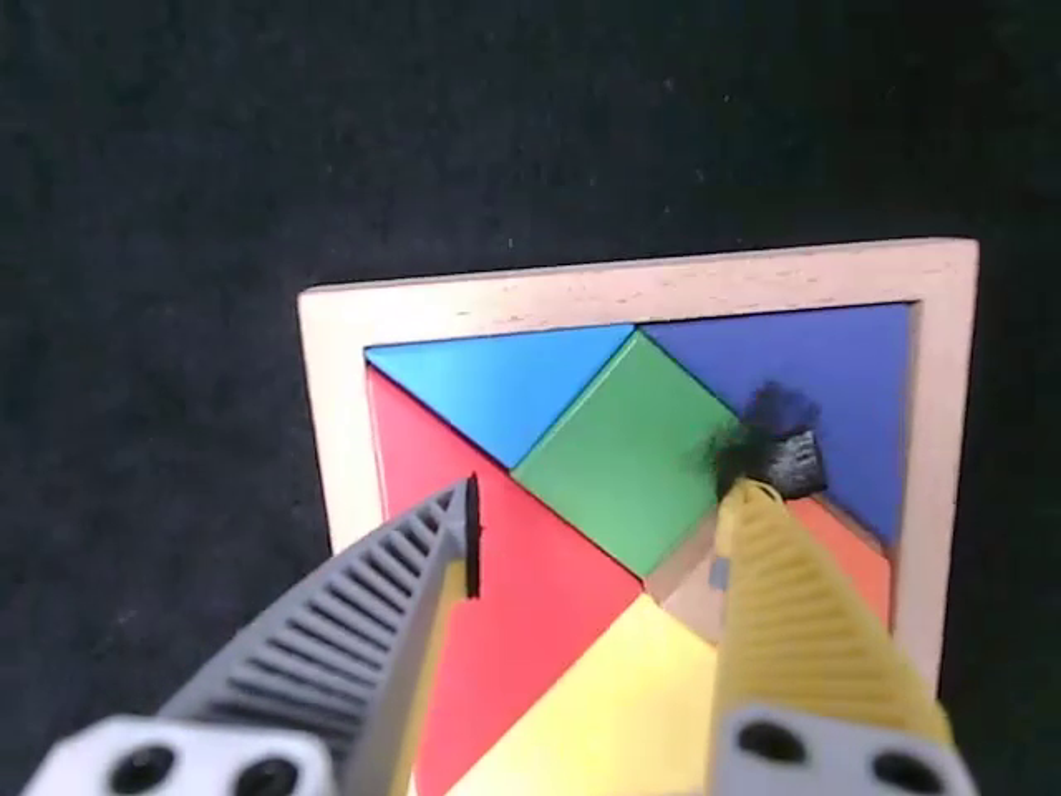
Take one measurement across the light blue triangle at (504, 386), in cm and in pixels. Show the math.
Real span ≈ 2.4 cm
Edge pixels: (500, 337), (512, 467)
Span in the image = √((512 - 500)² + (467 - 337)²) = 131 px
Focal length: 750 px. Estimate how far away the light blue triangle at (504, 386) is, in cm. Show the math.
Depth = focal length × real span / span in the image = 750 × 2.4 / 131 = 13.7 cm
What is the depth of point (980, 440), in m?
0.14
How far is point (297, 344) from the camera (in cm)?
13.5
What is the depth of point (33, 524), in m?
0.14
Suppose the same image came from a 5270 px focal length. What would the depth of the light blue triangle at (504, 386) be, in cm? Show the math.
Depth = focal length × real span / span in the image = 5270 × 2.4 / 131 = 96.5 cm
